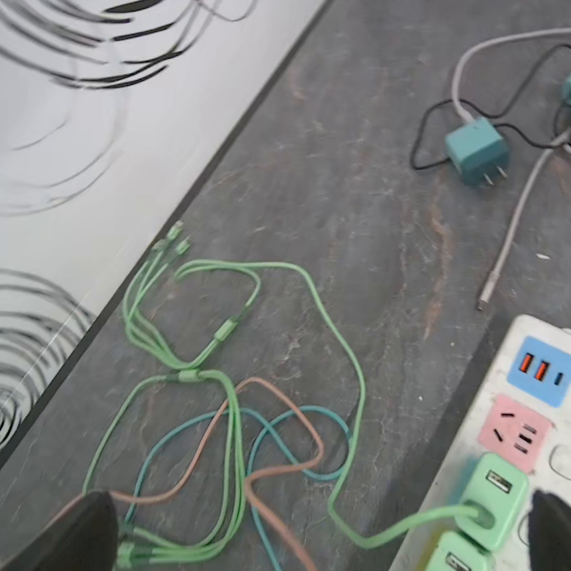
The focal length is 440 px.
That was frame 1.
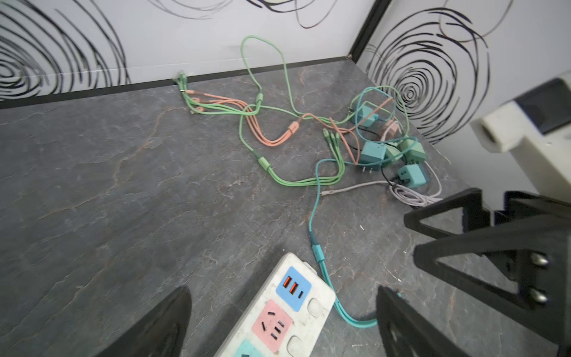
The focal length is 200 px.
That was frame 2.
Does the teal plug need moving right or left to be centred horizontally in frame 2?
left
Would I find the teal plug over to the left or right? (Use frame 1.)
right
